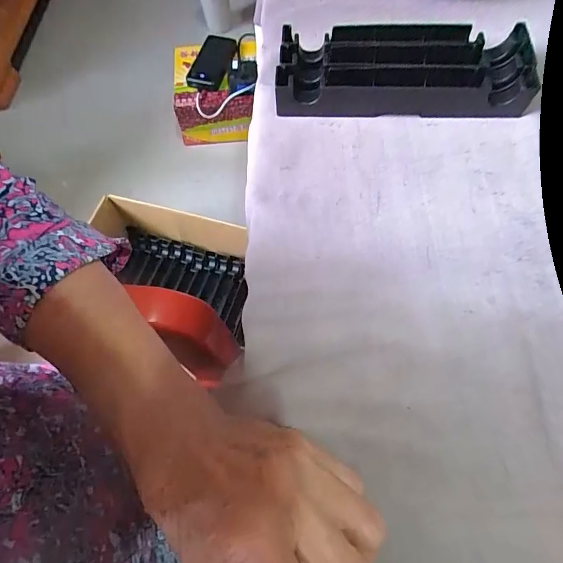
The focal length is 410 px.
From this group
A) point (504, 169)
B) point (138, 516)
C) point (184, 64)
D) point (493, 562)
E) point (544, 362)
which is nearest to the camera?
point (493, 562)

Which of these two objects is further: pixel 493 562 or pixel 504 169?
pixel 504 169

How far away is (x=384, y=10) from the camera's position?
0.409 m

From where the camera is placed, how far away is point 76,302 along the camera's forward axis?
0.234 m

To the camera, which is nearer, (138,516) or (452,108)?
(138,516)

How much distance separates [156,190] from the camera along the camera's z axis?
1.039m

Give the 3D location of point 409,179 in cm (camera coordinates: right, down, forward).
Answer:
(9.7, -7.7, 30.7)

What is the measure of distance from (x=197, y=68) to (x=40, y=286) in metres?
0.864

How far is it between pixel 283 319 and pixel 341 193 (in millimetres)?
111

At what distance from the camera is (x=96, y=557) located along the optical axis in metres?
0.236

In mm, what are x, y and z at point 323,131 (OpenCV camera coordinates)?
(34, -120, 327)

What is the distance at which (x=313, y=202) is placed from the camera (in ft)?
0.984

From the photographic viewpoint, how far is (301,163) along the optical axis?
31.5 cm

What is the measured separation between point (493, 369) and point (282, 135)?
226 millimetres

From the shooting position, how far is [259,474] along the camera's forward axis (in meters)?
0.181

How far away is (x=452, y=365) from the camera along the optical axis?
24.1 cm

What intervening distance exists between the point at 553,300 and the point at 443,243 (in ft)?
0.251

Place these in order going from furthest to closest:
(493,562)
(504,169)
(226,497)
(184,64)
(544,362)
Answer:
1. (184,64)
2. (504,169)
3. (544,362)
4. (493,562)
5. (226,497)

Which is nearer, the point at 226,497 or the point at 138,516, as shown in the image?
the point at 226,497

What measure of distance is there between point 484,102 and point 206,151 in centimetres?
81.2

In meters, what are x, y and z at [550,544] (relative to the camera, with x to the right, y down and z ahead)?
(0.134, 0.131, 0.203)

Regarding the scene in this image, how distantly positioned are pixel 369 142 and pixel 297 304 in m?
0.152

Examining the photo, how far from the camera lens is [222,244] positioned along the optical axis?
29.51 inches
